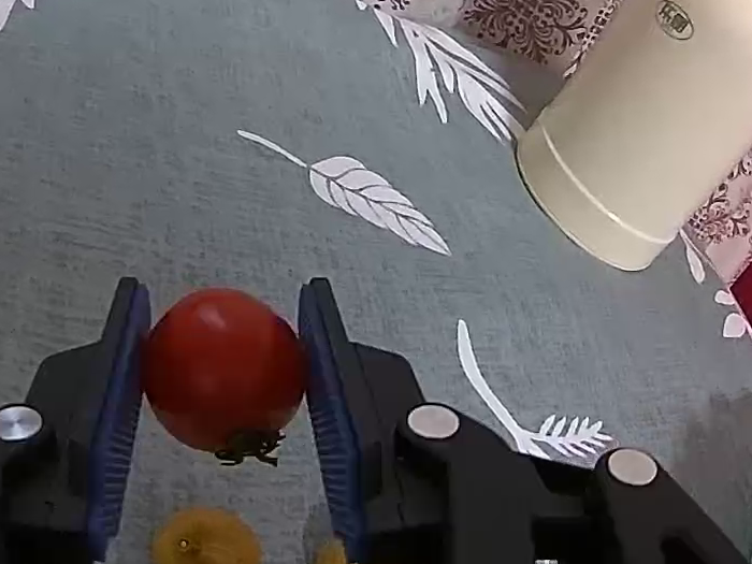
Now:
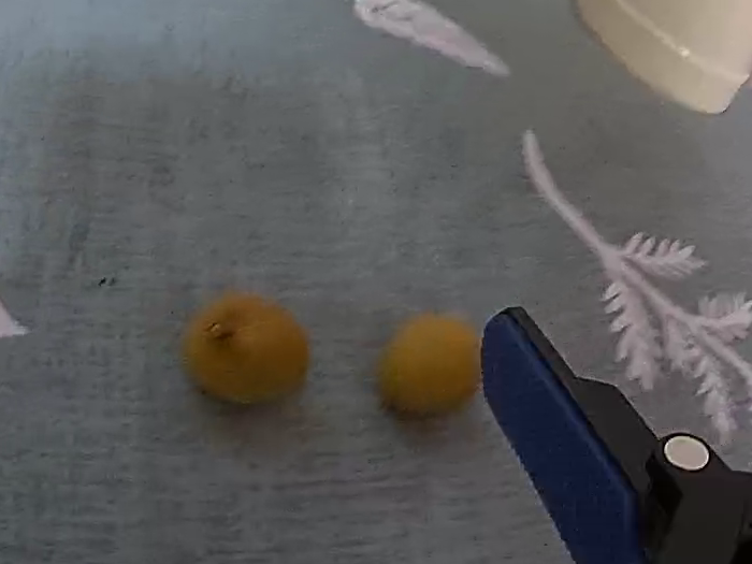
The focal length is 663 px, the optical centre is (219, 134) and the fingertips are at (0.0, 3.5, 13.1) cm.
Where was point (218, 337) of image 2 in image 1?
[187, 552]
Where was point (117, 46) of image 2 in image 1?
[88, 226]
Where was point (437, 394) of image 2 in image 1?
out of view
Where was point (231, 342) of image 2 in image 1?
[198, 556]
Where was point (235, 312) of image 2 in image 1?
[202, 529]
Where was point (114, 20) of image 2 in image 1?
[85, 193]
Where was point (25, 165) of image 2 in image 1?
out of view
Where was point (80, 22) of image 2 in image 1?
[49, 192]
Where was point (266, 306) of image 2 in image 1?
[227, 522]
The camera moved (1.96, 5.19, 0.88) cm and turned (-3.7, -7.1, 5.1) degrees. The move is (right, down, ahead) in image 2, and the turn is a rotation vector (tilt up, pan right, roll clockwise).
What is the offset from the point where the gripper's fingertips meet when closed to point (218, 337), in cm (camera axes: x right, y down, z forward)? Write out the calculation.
Match in image 1: (187, 552)
Lens distortion: too large to triangulate
Depth ≈ 14.4 cm
Right of the camera ≈ 0.0 cm
Down from the camera ≈ 4.6 cm
From the fingertips = (right, down, depth) - fingertips = (0.0, 4.6, 14.4) - (0.0, 3.5, 13.1) = (0.0, 1.1, 1.3) cm
Between the fingers? maybe
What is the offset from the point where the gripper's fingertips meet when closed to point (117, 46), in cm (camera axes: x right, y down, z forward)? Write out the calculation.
Match in image 1: (88, 226)
Lens distortion: small
Corrected for the turn = (88, 226) rotated by (3.7, 7.1, -5.1) degrees = (179, 189)
Parallax in y = 189 - 46 = 143 px
Pixels from centre = 189 - 134 = 55 px
Depth = (focal length * move down - pixels from centre * move ahead) / parallax = (663 * 5.19 - 55 * 0.88) / 143 = (3440.97 - 48.4) / 143 = 3392.57 / 143 = 23.7 cm
Right of the camera = (x - centre x) * depth / focal length = (117 - 219) * 23.7 / 663 = -3.6 cm
Down from the camera = (y - centre y) * depth / focal length = (46 - 134) * 23.7 / 663 = -3.1 cm
From the fingertips = (right, down, depth) - fingertips = (-3.6, -3.1, 23.7) - (0.0, 3.5, 13.1) = (-3.6, -6.6, 10.6) cm
Between the fingers? no
